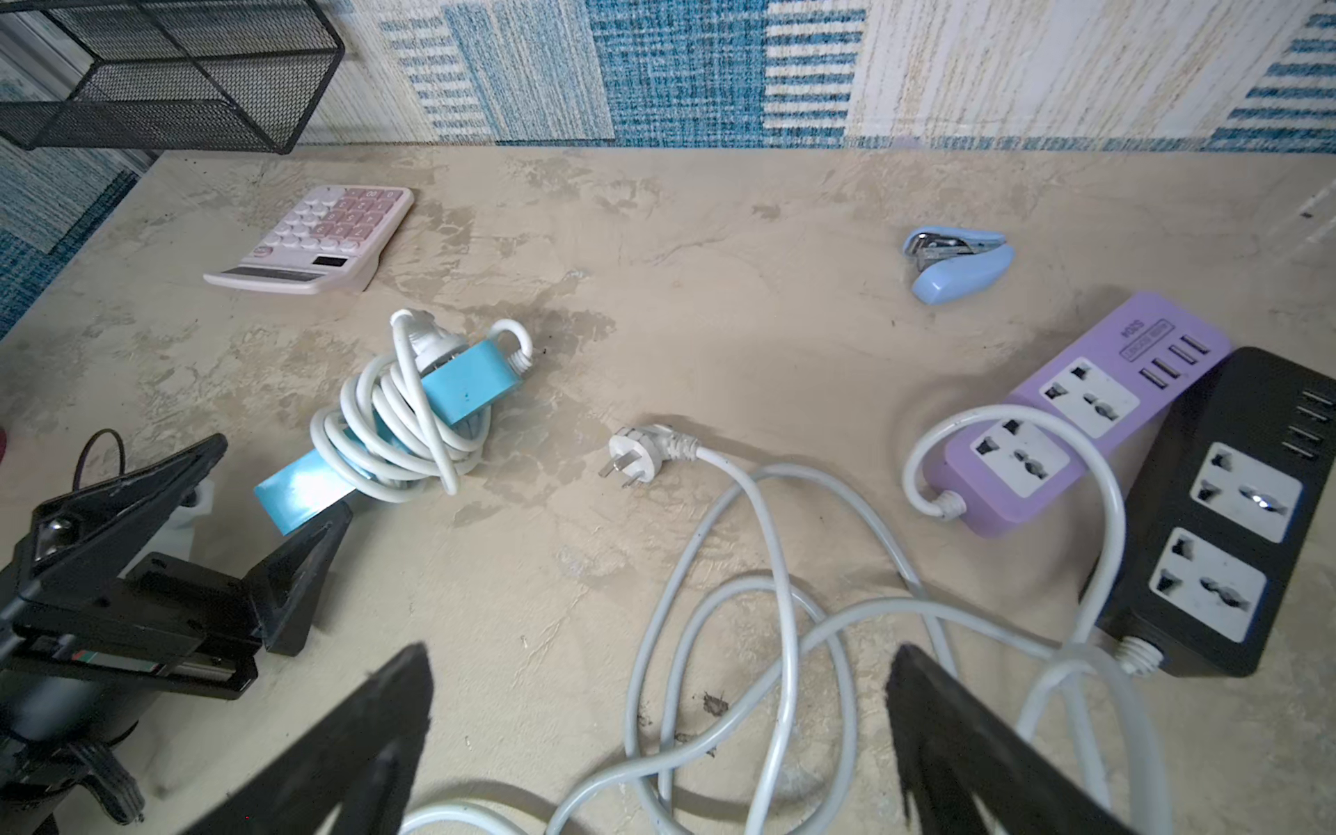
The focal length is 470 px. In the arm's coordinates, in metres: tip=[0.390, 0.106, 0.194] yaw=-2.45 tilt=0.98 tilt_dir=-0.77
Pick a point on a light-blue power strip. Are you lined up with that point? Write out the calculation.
Light-blue power strip: pixel (475, 378)
Spot straight below the gripper: (716, 689)
Offset right in the image ≈ -0.135 m
Offset up in the image ≈ 0.153 m
Image right, in the arm's axes = (cos(yaw), sin(yaw)) = (cos(-2.45), sin(-2.45)) = (-0.770, -0.638)
Image up, in the arm's axes = (-sin(yaw), cos(yaw)) = (0.638, -0.770)
Move = offset right × image right + offset up × image up = -0.135 × (-0.770, -0.638) + 0.153 × (0.638, -0.770) = (0.202, -0.032) m
Target = tip + move = (0.390, 0.106) + (0.202, -0.032) = (0.592, 0.074) m
Distance to move = √(0.202² + (-0.032)²) = 0.205 m
Lined up (within 0.02 m)? 0.205 ≥ 0.02, so no
